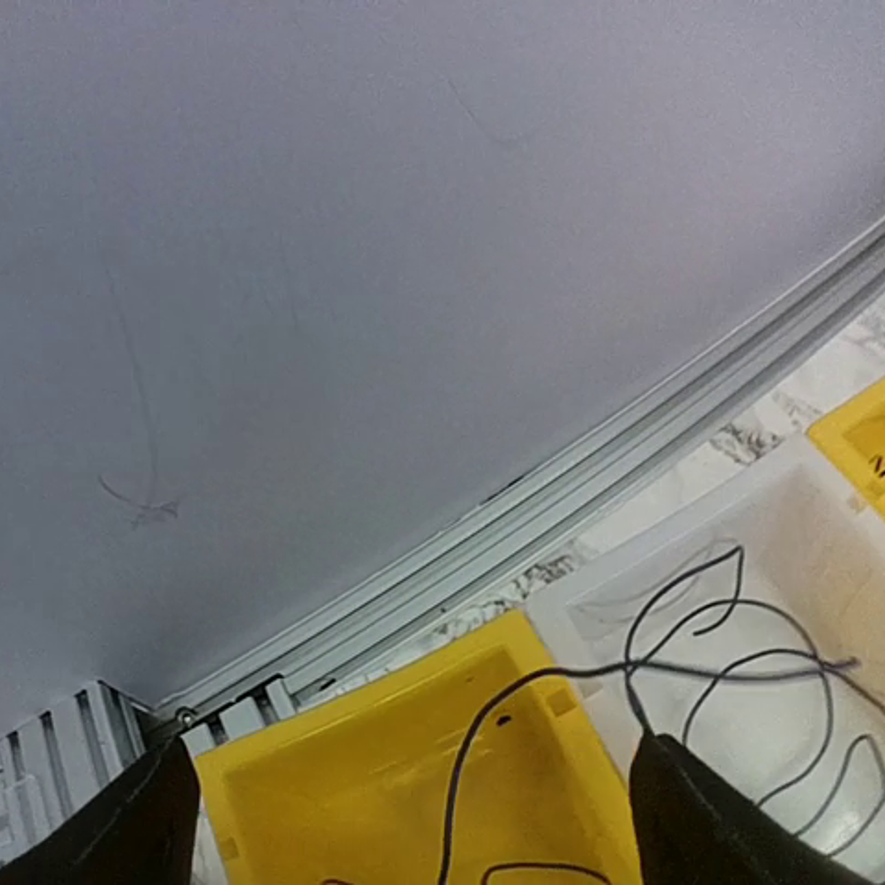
**What 3D move, in the hand's own frame, puts the fingertips on the yellow bin at (332, 793)? Answer in a sentence.**
In gripper coordinates, the offset from the fingertips to the yellow bin at (332, 793) is 1.3 in to the left, 5.4 in down and 3.5 in forward.

**How far should the end effector advance along its axis to be level with the white bin at (825, 557)? Answer in a sentence.**
In the gripper's forward direction, the gap from the tips to the white bin at (825, 557) measures 3.8 in.

**left or right for the white bin at (825, 557)
Answer in a sentence.**
With respect to the fingers, the white bin at (825, 557) is located on the right.

